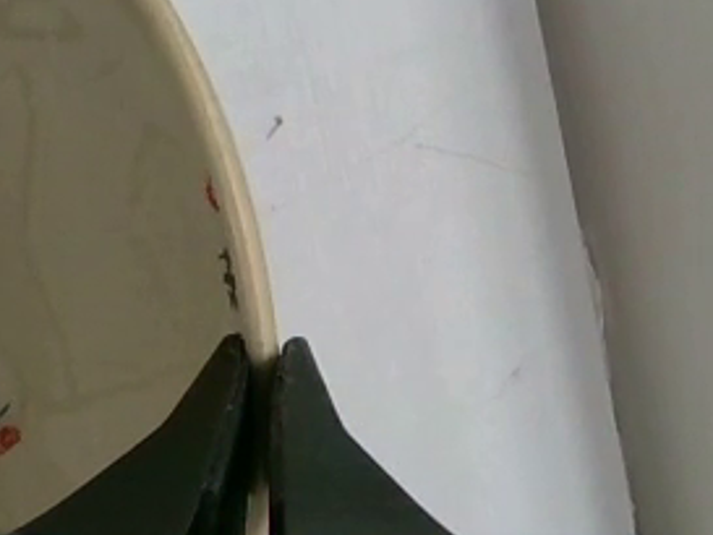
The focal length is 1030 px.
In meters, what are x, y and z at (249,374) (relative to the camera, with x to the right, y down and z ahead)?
(-0.014, 0.014, 0.130)

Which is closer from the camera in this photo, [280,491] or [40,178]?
[280,491]

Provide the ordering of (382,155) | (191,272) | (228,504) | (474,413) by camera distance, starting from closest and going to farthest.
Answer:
1. (228,504)
2. (191,272)
3. (382,155)
4. (474,413)

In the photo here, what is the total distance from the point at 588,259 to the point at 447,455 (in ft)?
0.444

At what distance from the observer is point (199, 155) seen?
146mm

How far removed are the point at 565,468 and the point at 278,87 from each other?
0.796ft

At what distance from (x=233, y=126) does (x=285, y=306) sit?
7.0 centimetres

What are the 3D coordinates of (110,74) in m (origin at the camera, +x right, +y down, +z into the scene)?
(-0.039, -0.031, 0.160)

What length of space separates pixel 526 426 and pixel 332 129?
0.176 m

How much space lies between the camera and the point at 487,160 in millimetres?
463

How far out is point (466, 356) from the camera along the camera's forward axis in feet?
1.490

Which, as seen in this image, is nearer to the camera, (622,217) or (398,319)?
(398,319)

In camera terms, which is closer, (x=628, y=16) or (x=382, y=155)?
(x=382, y=155)

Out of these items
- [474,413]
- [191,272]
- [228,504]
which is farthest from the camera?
[474,413]

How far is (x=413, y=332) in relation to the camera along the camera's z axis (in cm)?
43.2

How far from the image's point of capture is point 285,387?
0.397 feet

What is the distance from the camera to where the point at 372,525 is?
8.2 cm

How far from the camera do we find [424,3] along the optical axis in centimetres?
43.5

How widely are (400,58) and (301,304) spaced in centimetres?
11.4

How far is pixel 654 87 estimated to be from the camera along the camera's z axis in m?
0.469

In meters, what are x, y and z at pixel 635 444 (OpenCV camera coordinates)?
(0.145, 0.092, 0.542)

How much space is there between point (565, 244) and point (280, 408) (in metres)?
0.405

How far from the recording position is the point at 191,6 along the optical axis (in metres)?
0.357
